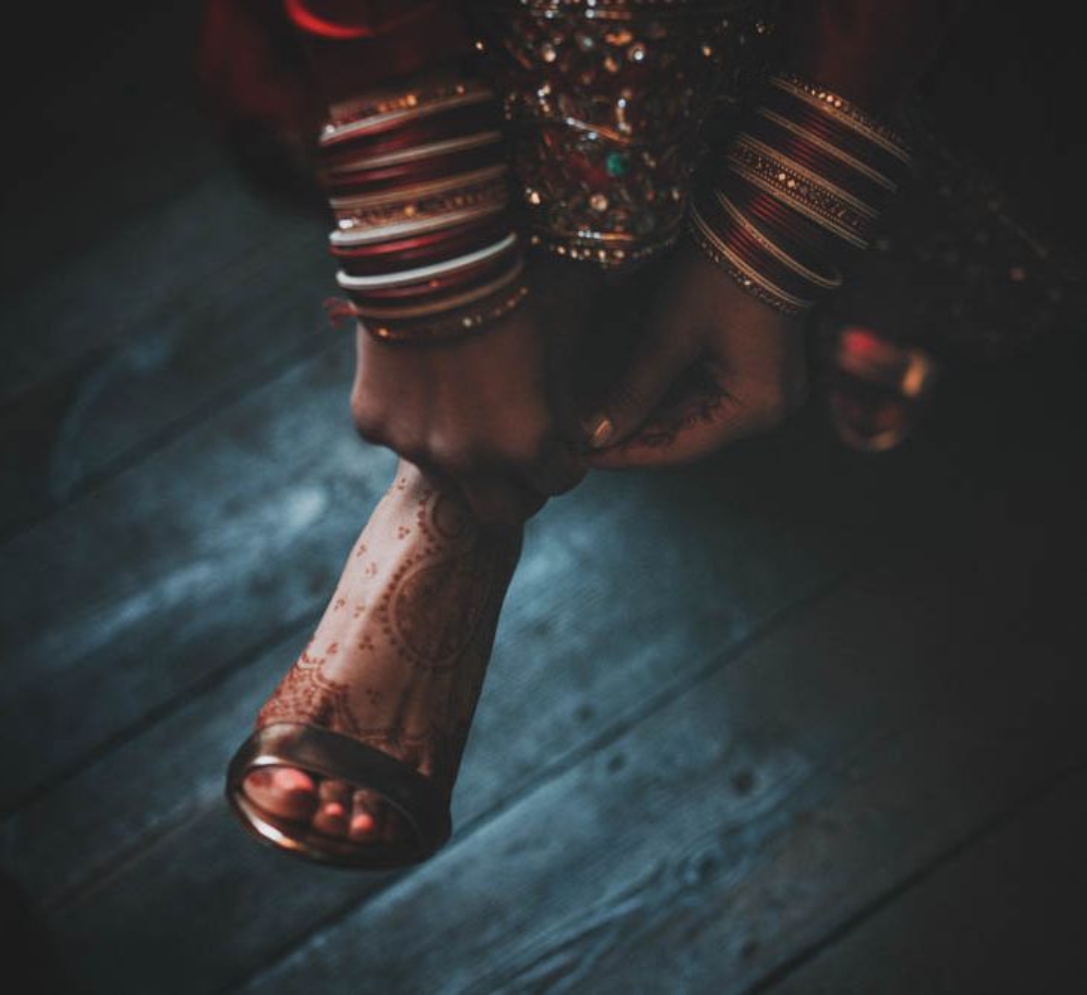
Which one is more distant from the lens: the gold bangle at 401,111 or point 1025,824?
Point 1025,824
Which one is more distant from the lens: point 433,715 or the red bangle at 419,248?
Point 433,715
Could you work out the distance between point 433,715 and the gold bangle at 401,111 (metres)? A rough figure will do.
Approximately 0.27 m
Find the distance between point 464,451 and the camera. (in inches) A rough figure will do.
Approximately 21 in
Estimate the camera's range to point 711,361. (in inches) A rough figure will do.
Approximately 23 in
